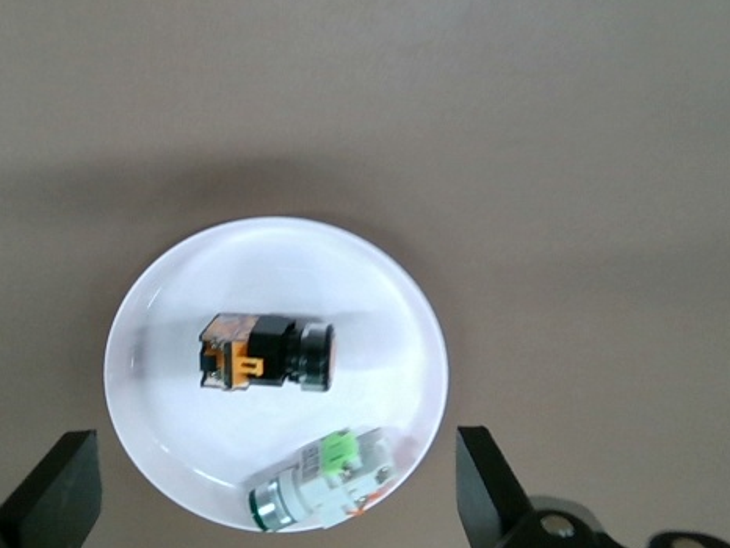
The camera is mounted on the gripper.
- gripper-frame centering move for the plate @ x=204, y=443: 5.2 centimetres left, 9.0 centimetres down
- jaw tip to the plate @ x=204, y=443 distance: 20.2 centimetres
